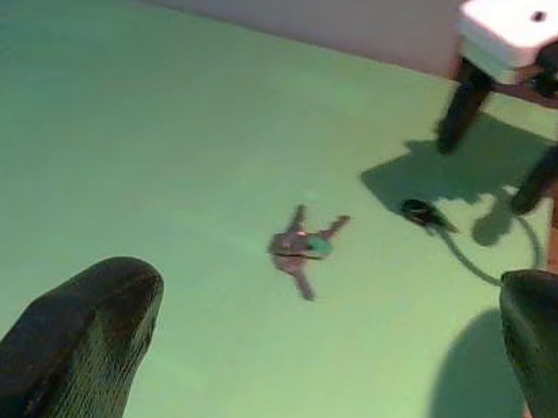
[INFO] estimated 3D distance, pixel x=265, y=410 to pixel x=69, y=249: 6.4 in
[INFO] estimated 3D distance, the keys at pixel x=302, y=243 to pixel x=14, y=67: 12.4 in
[INFO] estimated 3D distance, pixel x=61, y=407 to pixel x=501, y=185: 16.1 in
[INFO] estimated 3D distance, pixel x=148, y=243 to pixel x=183, y=149: 3.8 in
